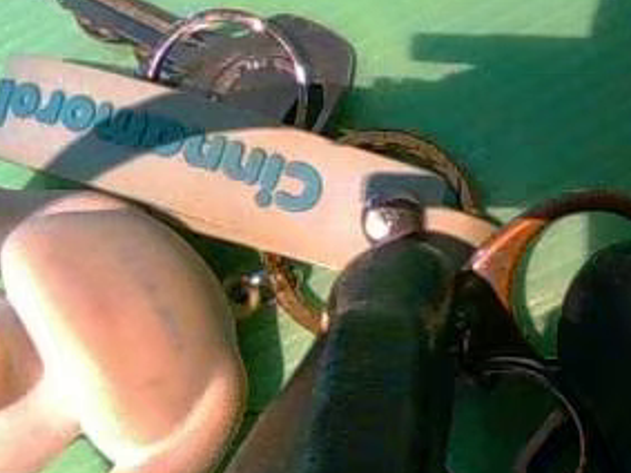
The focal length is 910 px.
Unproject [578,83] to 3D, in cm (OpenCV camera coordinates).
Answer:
(3.5, -2.0, 11.6)

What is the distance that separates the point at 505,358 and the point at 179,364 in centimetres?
3.8

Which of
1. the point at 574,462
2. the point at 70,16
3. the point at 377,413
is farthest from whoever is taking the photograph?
the point at 70,16

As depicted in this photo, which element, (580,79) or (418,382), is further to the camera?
(580,79)

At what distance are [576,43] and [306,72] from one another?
0.036 metres

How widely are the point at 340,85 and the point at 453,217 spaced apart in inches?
1.02

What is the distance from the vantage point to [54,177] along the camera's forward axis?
13.2cm

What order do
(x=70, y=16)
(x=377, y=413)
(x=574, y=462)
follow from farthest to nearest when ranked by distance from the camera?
1. (x=70, y=16)
2. (x=574, y=462)
3. (x=377, y=413)

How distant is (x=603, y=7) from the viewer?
0.116 metres

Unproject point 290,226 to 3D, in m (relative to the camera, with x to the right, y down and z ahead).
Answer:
(-0.003, -0.001, 0.110)

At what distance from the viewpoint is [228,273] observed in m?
0.122

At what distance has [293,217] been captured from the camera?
11.0 cm

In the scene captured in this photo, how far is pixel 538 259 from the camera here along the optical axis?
0.357 feet

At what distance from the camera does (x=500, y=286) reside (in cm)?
10.7

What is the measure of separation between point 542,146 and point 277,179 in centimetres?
3.5

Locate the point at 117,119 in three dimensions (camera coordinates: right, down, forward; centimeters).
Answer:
(-2.5, -1.5, 11.8)

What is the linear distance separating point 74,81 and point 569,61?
65 mm

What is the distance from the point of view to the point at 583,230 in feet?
0.355

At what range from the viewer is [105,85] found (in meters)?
0.120

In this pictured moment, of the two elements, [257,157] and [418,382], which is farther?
[257,157]

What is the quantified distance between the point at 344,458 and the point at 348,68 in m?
0.070

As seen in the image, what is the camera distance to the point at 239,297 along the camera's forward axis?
0.395 ft

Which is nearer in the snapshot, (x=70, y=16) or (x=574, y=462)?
(x=574, y=462)
